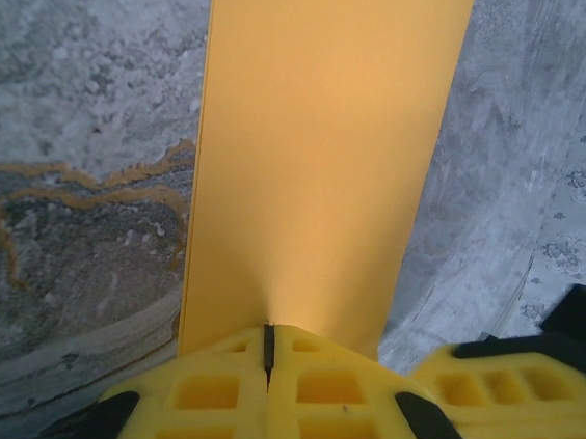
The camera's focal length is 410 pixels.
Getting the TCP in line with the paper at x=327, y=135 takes 0.5 in right and 1.8 in up.
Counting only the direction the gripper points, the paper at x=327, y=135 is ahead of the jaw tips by 0.6 in.
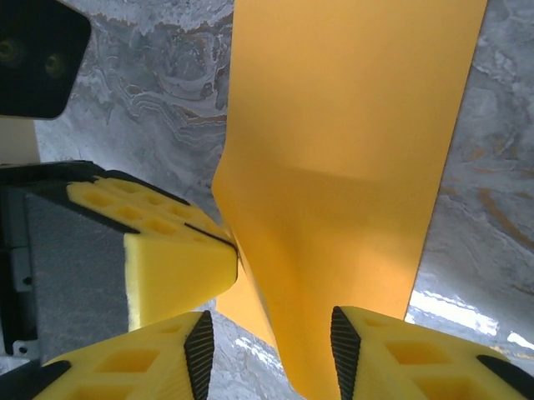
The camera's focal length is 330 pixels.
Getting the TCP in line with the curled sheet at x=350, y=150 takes 1.1 in right and 1.5 in up.
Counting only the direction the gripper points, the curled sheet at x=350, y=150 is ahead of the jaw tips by 1.8 in.
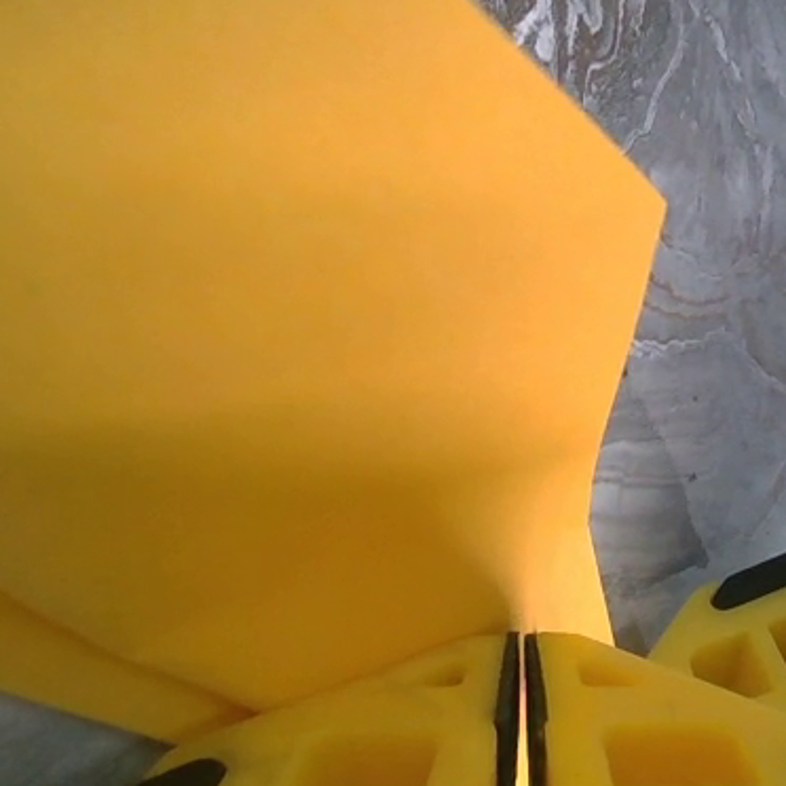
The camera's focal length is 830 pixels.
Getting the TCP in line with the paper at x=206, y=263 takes 0.9 in left and 2.1 in up.
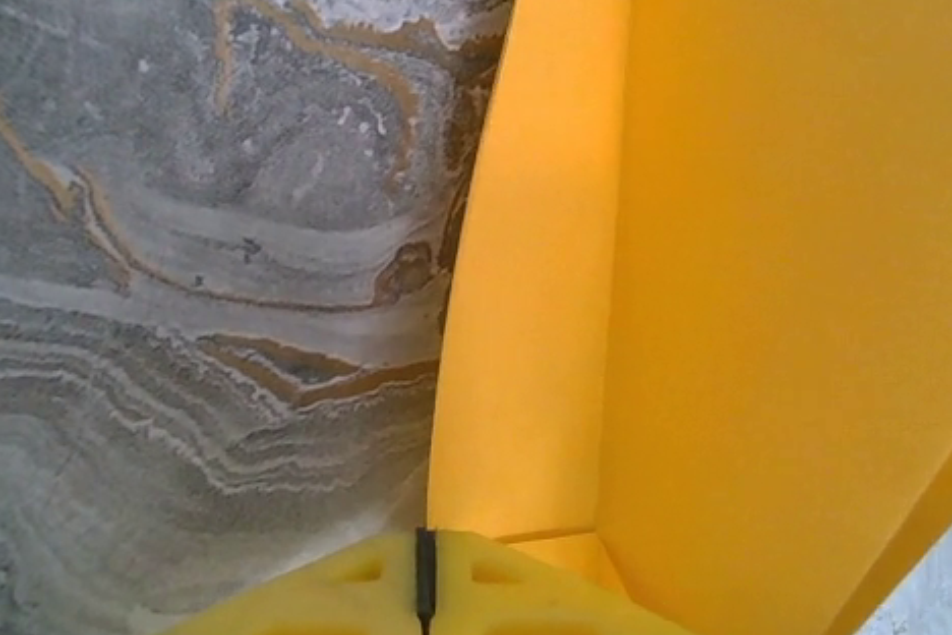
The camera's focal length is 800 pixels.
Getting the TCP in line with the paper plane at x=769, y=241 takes 1.8 in right and 1.2 in up.
